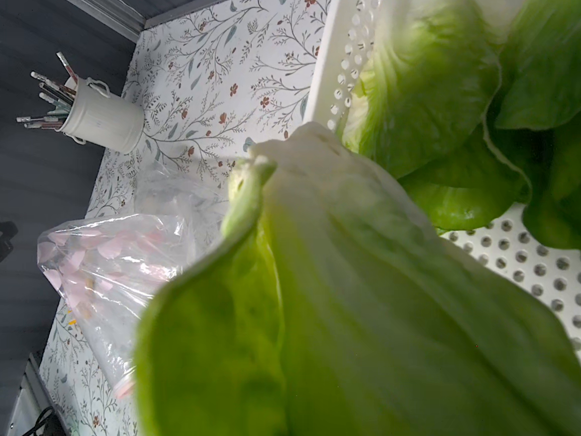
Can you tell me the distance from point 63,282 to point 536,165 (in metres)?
0.43

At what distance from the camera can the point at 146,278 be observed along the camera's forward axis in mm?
352

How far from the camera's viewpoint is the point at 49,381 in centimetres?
66.6

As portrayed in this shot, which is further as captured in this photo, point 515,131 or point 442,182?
point 442,182

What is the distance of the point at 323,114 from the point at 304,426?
0.22m

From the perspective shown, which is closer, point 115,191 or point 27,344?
point 115,191

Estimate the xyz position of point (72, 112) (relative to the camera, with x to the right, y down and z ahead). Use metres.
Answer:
(-0.345, -0.156, 0.544)

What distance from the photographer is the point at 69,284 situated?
0.37m

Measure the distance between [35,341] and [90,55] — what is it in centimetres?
60.1

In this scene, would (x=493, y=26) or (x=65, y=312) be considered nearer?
(x=493, y=26)

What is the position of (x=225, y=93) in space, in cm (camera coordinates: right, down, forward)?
(-9.3, -16.6, 48.4)

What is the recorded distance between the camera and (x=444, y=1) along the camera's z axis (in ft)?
0.65

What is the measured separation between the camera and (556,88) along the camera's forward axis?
0.12 m

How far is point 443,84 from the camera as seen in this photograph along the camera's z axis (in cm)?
17.2

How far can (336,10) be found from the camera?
25.6cm

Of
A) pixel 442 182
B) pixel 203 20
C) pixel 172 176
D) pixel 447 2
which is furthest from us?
pixel 203 20

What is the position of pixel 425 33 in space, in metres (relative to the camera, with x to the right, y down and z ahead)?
(0.079, -0.100, 0.193)

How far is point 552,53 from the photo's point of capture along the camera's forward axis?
0.13 m

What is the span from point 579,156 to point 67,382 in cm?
76.5

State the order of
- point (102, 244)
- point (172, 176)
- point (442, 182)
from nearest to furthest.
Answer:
point (442, 182) < point (102, 244) < point (172, 176)

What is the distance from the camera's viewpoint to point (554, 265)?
20.4 centimetres

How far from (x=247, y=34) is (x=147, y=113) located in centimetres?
26.6

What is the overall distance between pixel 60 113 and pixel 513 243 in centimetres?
65.6
